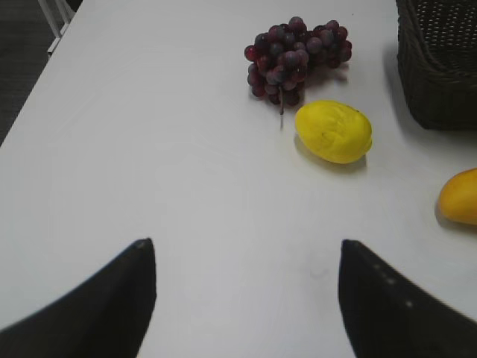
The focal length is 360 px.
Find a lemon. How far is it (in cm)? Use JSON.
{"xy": [334, 131], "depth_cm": 37.8}
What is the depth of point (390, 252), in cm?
37.0
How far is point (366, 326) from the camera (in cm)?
9.7
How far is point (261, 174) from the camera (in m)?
0.42
